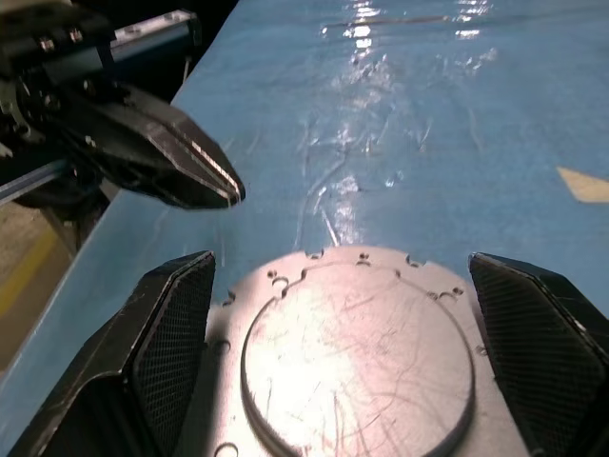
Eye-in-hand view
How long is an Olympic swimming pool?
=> 50 metres
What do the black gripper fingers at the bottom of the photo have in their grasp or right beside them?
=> a silver metal part with a round raised top
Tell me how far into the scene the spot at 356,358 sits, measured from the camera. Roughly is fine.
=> approximately 8 centimeters
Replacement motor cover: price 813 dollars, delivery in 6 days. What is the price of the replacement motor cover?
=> 813 dollars
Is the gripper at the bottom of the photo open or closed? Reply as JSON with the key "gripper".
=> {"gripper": "open"}
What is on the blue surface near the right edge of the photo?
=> a tan, pointed patch
